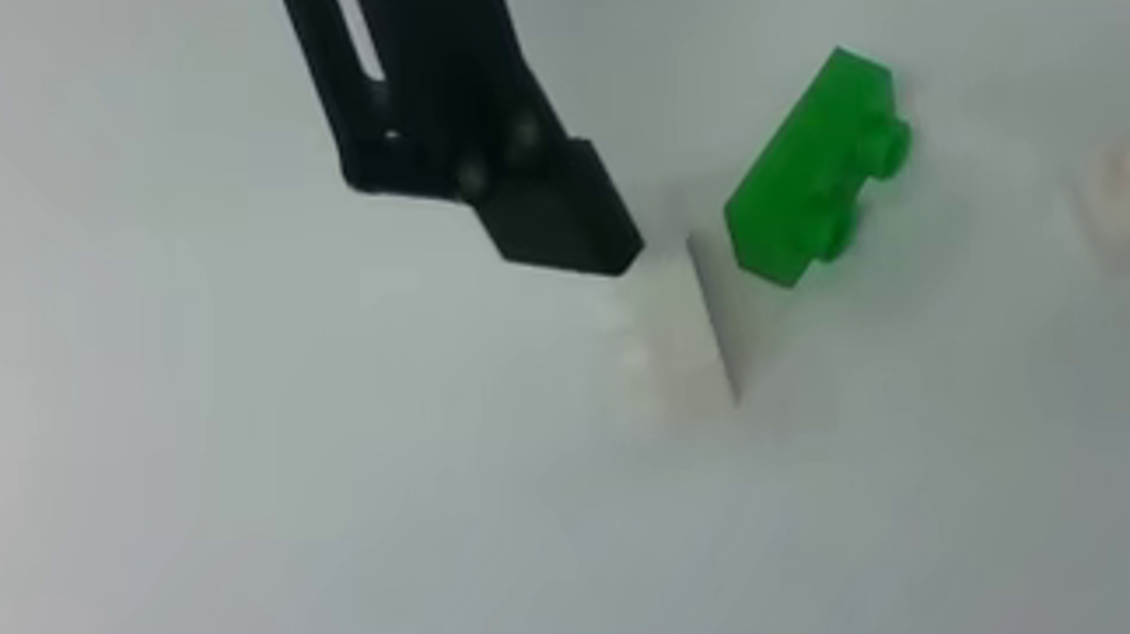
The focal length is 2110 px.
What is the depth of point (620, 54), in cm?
33.2
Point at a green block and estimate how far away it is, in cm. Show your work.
Pixel: (792, 218)
Edges: (754, 272), (889, 76)
Size in the image = sqrt((889 - 754)^2 + (272 - 76)^2) = 238 px
Real size ≈ 3.5 cm
Distance = focal length * real size / size in the image = 2110 * 3.5 / 238 = 31.0 cm
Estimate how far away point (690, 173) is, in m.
0.317
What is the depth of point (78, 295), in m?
0.331
